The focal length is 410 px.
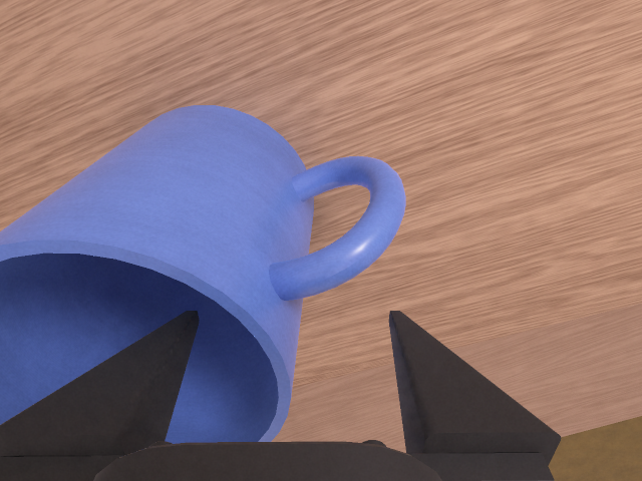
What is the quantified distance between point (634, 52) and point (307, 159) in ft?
0.41

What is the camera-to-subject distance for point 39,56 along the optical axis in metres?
0.15

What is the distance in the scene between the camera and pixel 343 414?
264mm

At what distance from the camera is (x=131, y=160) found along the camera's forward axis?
0.367ft

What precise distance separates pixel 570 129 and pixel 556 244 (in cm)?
5.5

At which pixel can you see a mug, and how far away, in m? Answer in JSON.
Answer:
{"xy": [183, 224], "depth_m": 0.091}

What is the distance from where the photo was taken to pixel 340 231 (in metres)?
0.19

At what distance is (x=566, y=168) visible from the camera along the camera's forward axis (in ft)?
0.55

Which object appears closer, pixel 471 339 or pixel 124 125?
pixel 124 125

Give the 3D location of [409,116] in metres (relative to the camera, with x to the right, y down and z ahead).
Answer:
(0.035, -0.049, 0.160)

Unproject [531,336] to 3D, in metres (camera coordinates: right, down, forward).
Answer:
(0.116, 0.053, 0.221)

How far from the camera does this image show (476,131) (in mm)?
161

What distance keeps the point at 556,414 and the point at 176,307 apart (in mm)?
241

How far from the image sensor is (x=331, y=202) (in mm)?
181

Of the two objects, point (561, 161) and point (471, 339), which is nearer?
point (561, 161)

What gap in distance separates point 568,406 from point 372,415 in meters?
0.12

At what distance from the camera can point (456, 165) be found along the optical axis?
169 millimetres
